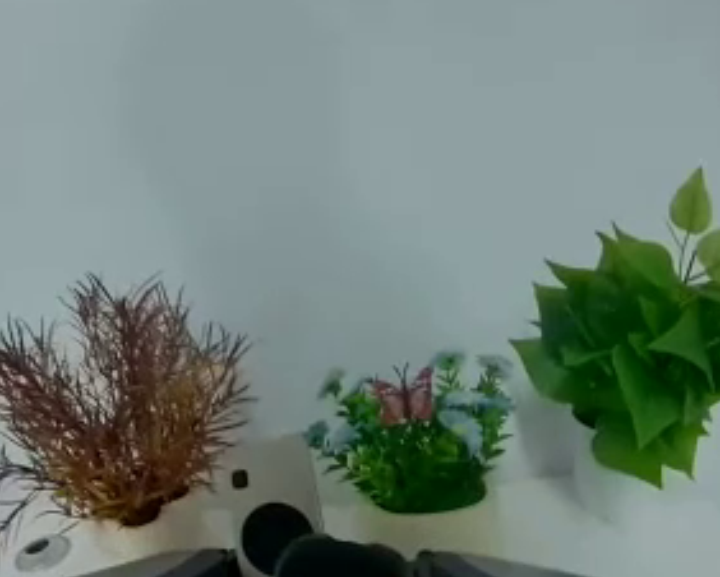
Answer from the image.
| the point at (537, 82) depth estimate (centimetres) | 37 |
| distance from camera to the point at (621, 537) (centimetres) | 28 |
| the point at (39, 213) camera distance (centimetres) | 35 |
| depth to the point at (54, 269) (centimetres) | 35 |
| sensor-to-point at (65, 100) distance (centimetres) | 35 |
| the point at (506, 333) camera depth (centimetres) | 36 |
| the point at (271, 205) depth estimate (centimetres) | 36 |
